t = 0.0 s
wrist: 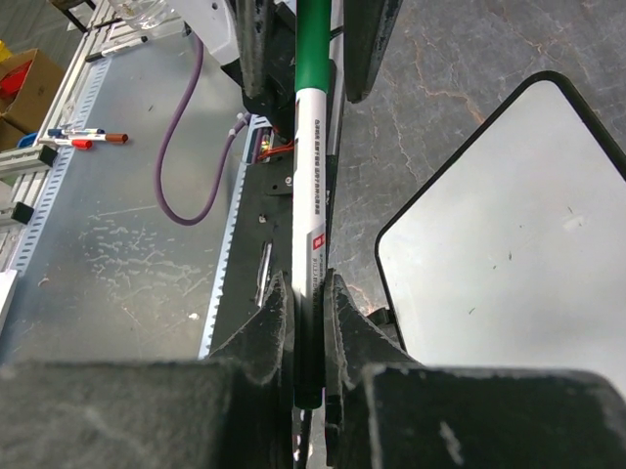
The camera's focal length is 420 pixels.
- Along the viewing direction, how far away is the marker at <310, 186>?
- The marker at <310, 186> lies at roughly 13.1 centimeters from the camera.
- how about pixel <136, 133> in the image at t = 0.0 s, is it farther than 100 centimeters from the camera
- no
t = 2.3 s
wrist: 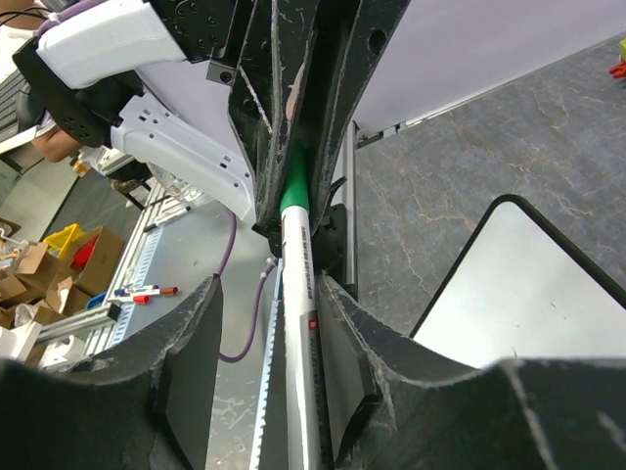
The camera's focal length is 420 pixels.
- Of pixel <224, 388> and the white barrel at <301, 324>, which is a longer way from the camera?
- Between pixel <224, 388> and the white barrel at <301, 324>, the greater distance from the camera belongs to pixel <224, 388>.
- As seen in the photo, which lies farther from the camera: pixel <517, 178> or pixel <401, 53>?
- Between pixel <517, 178> and pixel <401, 53>, the more distant from the lens is pixel <401, 53>.
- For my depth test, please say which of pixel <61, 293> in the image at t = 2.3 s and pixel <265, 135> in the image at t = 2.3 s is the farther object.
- As for pixel <61, 293> in the image at t = 2.3 s and pixel <265, 135> in the image at t = 2.3 s, the farther away is pixel <61, 293> in the image at t = 2.3 s.
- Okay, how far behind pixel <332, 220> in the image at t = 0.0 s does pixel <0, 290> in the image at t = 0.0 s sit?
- Behind pixel <332, 220> in the image at t = 0.0 s, at a greater camera distance, sits pixel <0, 290> in the image at t = 0.0 s, by 14.8 centimeters.
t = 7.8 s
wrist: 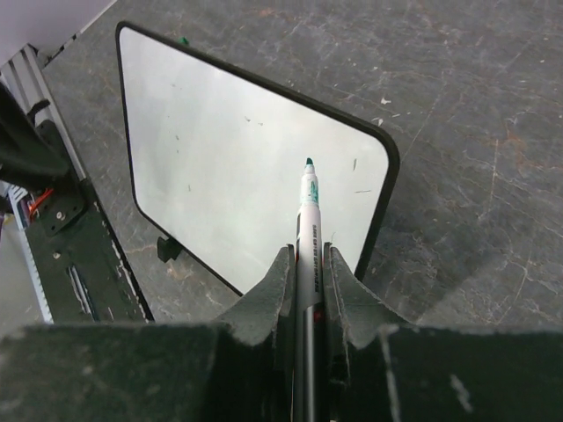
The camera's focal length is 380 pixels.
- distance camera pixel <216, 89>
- The range from the camera to pixel <216, 89> is 29.5 centimeters.
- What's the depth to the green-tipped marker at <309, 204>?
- The camera is separated from the green-tipped marker at <309, 204> by 15.9 centimeters.
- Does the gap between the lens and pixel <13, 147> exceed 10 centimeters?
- yes
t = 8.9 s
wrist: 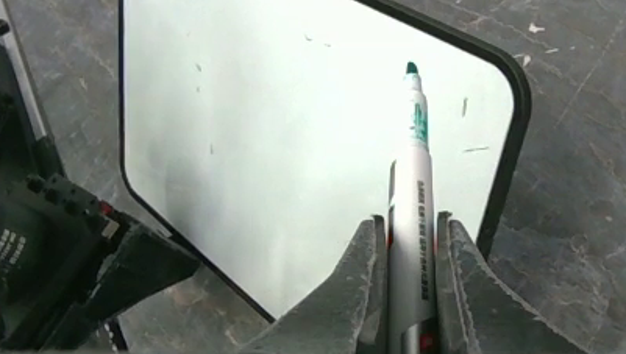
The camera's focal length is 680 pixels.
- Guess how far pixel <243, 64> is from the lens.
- Pixel <243, 64> has a depth from the camera of 36.6 centimeters.
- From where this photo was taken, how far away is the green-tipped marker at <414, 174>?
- Looking through the camera, the green-tipped marker at <414, 174> is about 15.0 centimeters away.
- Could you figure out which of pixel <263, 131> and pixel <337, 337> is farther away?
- Checking pixel <263, 131> against pixel <337, 337>, the farther from the camera turns out to be pixel <263, 131>.
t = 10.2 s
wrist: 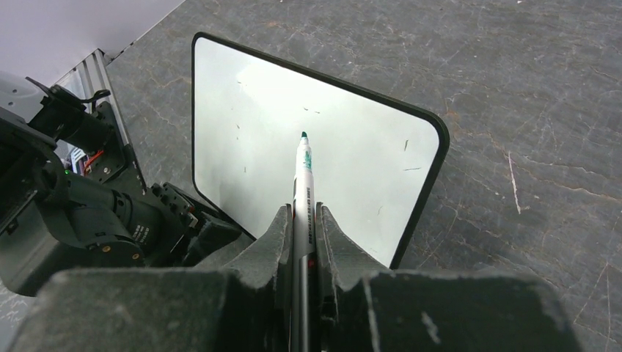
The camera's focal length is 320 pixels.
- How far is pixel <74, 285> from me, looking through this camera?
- Pixel <74, 285> lies at roughly 3.4 centimeters from the camera.
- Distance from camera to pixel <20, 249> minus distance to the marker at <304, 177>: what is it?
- Seen from the camera, pixel <20, 249> lies further off than the marker at <304, 177> by about 2.4 centimeters.
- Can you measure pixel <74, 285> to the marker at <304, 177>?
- A straight line from pixel <74, 285> to the marker at <304, 177> would be 12.4 centimeters long.
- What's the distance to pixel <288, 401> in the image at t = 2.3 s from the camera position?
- The camera sees pixel <288, 401> in the image at t = 2.3 s at a depth of 11.0 centimeters.
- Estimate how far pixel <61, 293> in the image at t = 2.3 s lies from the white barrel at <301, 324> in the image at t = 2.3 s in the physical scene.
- The distance of the white barrel at <301, 324> in the image at t = 2.3 s from pixel <61, 293> in the image at t = 2.3 s is about 268.6 centimeters.
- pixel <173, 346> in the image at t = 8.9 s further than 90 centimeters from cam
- no
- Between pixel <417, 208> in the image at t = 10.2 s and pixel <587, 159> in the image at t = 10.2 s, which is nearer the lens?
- Comparing pixel <587, 159> in the image at t = 10.2 s with pixel <417, 208> in the image at t = 10.2 s, the nearer to the camera is pixel <417, 208> in the image at t = 10.2 s.
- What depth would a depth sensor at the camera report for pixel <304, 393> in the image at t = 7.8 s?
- The distance from the camera to pixel <304, 393> in the image at t = 7.8 s is 9.7 centimeters.
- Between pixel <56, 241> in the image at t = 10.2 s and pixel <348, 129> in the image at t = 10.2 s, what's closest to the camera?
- Measured from the camera, the closer of pixel <56, 241> in the image at t = 10.2 s and pixel <348, 129> in the image at t = 10.2 s is pixel <56, 241> in the image at t = 10.2 s.
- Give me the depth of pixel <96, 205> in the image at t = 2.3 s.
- Along the camera's viewing axis, pixel <96, 205> in the image at t = 2.3 s is 367.5 centimeters out.
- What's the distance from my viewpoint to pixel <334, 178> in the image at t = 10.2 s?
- Pixel <334, 178> in the image at t = 10.2 s sits 27.6 centimeters from the camera.
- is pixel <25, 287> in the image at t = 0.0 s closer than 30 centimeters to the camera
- no
